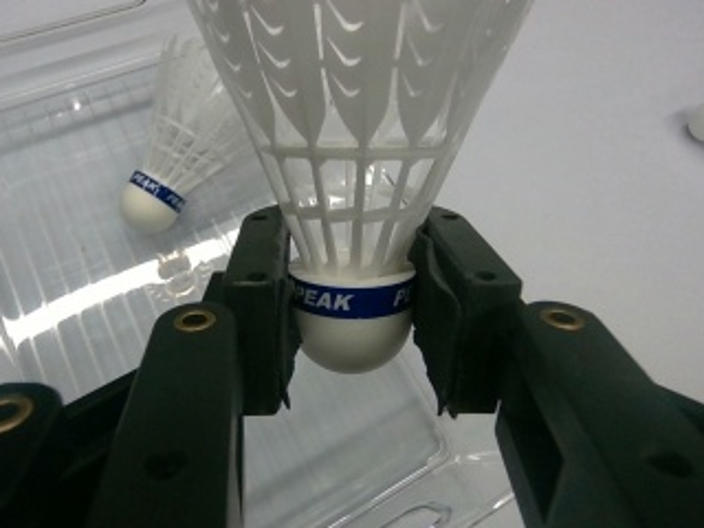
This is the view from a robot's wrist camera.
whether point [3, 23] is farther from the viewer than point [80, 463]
yep

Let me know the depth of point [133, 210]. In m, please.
0.199

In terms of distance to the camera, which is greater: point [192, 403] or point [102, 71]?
point [102, 71]

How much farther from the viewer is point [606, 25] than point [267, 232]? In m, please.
0.240

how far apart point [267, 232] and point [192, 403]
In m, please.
0.047

